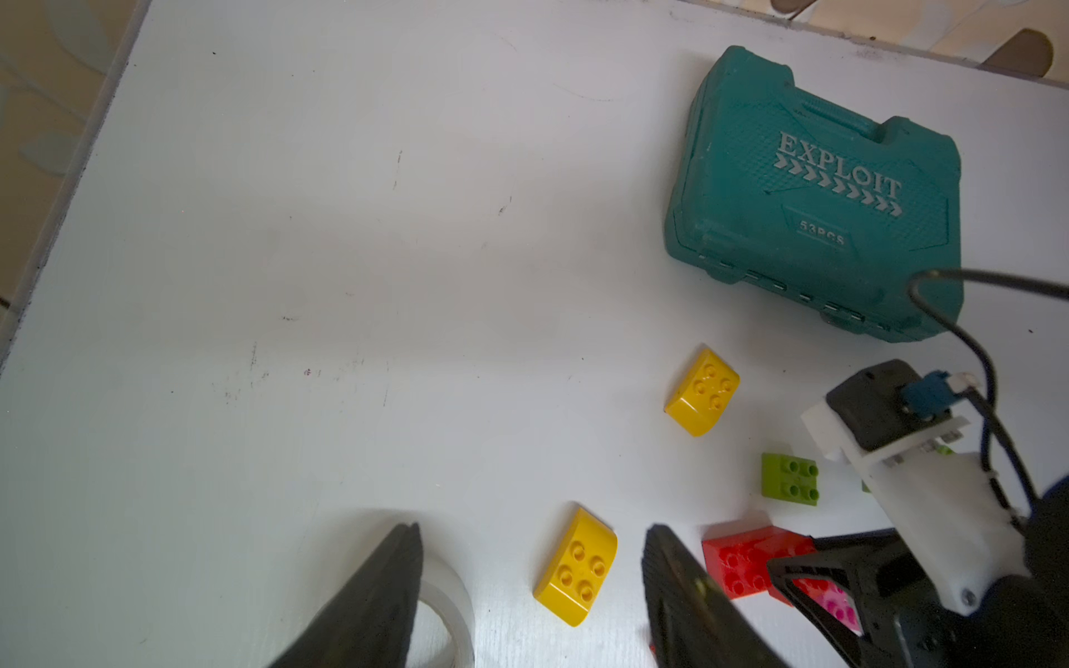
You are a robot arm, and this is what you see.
Planning a pinch grasp on the yellow brick seen at (569, 585): how wide is it (mm)? Roughly is fine. roughly 35 mm
What's the z-distance of the yellow brick seen at (569, 585) from the camera (mm)? Roughly is fine. roughly 241 mm
Work out how far the tape roll is from the camera's viewpoint. Give it in mm. Roughly is fine. roughly 211 mm
